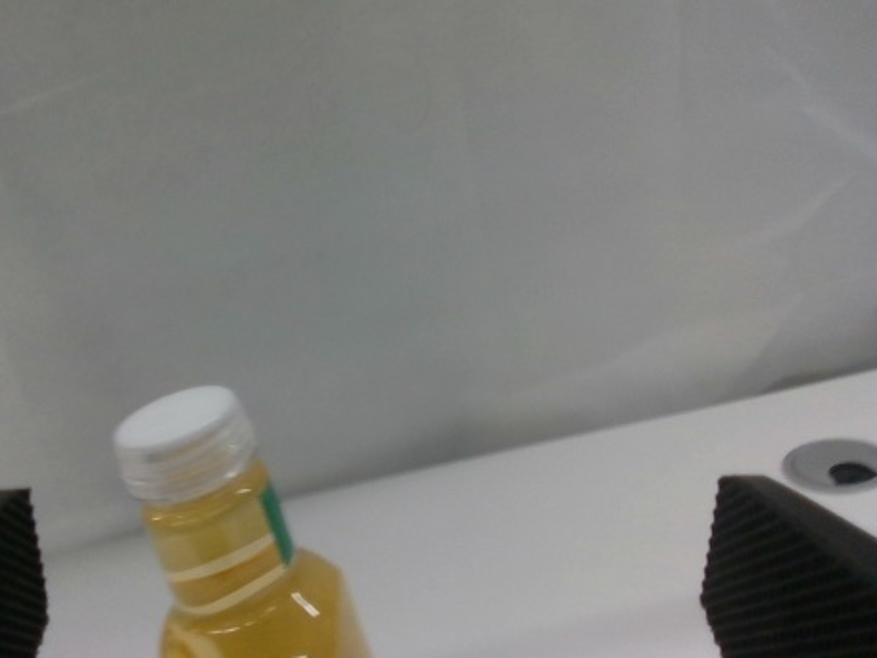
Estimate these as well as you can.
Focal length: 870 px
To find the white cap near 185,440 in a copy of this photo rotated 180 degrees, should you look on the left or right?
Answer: Right.
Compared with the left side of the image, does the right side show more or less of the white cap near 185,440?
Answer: Less.
